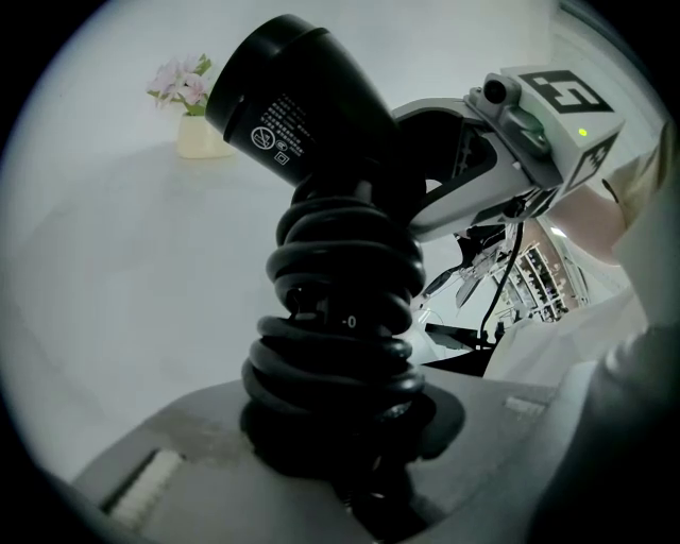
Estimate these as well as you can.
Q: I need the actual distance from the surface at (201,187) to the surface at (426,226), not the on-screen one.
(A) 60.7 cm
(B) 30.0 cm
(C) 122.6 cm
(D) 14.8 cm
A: B
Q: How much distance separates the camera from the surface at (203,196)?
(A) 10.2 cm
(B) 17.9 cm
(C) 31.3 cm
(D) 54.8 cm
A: B
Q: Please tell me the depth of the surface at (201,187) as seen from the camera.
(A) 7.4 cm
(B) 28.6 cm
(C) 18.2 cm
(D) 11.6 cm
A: C
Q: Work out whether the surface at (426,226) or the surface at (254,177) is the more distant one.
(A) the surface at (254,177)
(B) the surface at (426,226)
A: A
